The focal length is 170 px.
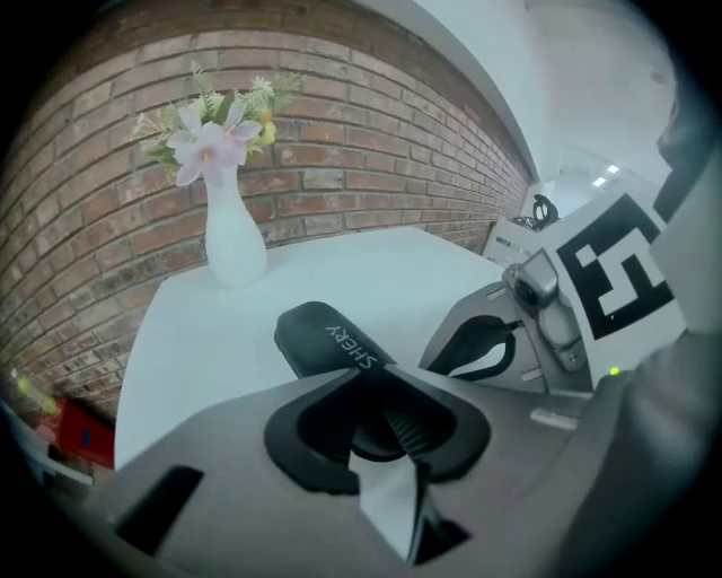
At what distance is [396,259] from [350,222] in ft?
0.674

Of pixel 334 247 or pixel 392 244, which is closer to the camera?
pixel 334 247

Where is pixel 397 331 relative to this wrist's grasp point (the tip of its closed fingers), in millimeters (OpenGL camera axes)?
(33, -5, -108)

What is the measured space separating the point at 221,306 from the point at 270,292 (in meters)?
0.082

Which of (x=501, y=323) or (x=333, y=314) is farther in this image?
(x=333, y=314)

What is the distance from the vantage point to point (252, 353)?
0.553ft

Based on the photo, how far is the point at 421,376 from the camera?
0.291ft

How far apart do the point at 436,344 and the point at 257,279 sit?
300 millimetres

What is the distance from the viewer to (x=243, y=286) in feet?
0.858

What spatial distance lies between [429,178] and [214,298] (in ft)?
2.515

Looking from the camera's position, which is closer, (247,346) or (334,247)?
(247,346)

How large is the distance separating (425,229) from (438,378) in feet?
2.484

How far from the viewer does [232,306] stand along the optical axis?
0.222 metres

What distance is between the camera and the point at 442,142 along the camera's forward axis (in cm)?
52.6

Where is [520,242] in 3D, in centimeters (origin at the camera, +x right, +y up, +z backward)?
(93.6, 27.3, -80.8)

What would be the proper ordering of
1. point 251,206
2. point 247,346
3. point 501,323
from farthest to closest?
1. point 251,206
2. point 247,346
3. point 501,323

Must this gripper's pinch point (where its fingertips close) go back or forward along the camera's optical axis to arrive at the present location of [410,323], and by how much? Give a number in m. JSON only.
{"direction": "forward", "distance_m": 0.121}

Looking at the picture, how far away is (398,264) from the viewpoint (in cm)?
37.3

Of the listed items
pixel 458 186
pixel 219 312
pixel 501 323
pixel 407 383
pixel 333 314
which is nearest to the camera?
pixel 407 383

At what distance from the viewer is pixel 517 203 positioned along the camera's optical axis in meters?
1.524

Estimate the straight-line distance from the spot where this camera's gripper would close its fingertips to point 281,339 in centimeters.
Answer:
8.7

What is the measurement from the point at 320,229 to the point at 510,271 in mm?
450

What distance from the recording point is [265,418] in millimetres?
52

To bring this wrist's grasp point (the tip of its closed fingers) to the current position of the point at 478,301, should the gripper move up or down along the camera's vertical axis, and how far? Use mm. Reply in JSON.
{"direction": "up", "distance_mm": 41}

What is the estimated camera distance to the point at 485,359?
178 millimetres

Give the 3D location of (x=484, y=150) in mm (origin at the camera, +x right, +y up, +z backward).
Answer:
(673, 780, -697)

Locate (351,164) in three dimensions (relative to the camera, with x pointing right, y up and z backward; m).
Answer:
(-0.042, 0.335, -0.404)
